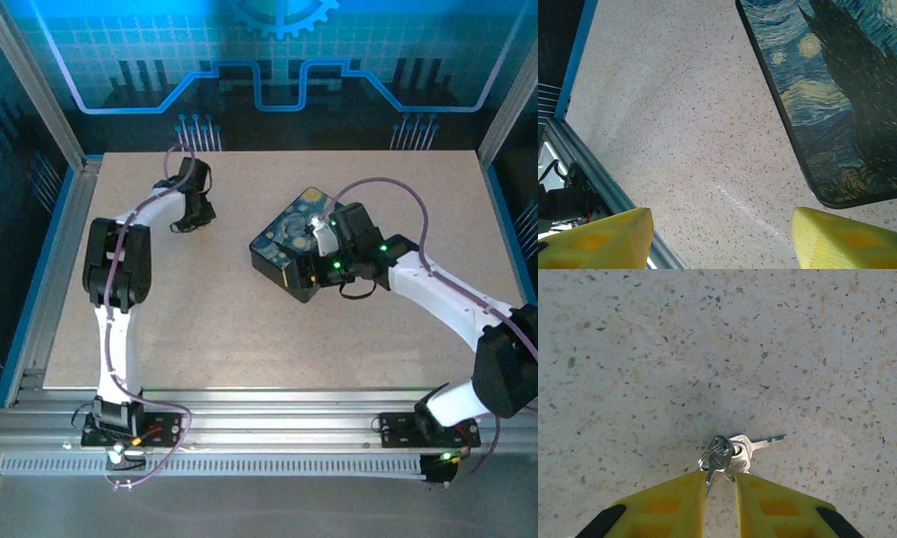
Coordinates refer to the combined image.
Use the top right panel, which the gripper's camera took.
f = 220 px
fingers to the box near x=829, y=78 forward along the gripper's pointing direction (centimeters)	6.6
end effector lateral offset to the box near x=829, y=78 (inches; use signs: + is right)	2.6
